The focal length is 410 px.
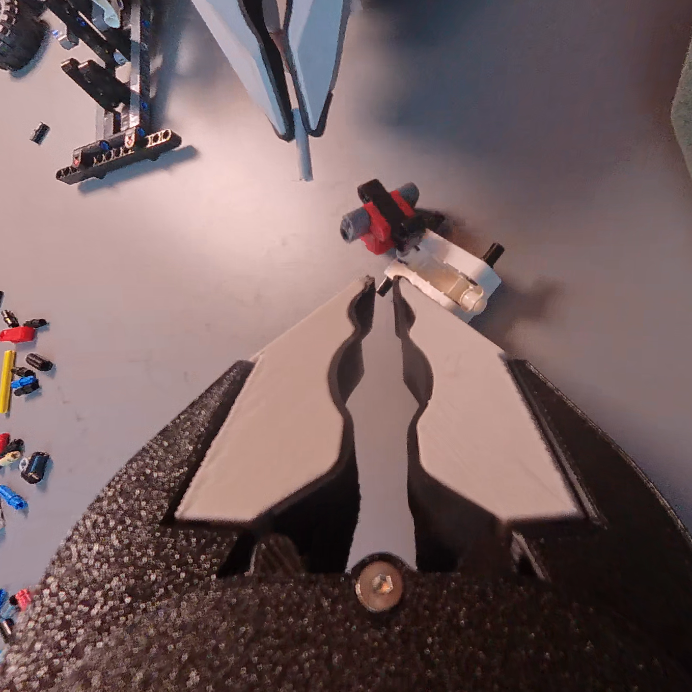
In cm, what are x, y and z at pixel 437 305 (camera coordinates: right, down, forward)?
(2.7, -1.2, 11.7)

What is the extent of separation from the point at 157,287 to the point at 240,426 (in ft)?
0.60

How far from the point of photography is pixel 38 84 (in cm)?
35.1

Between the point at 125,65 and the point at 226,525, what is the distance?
343mm

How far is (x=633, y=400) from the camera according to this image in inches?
4.76

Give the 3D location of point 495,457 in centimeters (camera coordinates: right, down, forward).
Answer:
(2.7, 2.0, 7.2)

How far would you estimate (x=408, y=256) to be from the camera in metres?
0.15

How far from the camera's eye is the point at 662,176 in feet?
0.41

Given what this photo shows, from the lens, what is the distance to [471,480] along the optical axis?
69 millimetres

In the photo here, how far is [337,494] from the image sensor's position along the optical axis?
7.3 centimetres

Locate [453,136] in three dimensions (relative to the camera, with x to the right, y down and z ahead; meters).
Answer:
(0.047, -0.090, 0.167)

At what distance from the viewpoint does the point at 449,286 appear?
0.14 metres

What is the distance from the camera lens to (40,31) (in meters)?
0.36

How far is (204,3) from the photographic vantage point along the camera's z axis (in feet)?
0.43

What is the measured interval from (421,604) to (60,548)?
0.25 m

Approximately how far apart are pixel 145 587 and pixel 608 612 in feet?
0.20

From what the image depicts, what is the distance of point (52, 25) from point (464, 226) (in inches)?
16.30

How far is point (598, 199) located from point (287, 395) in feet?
0.42
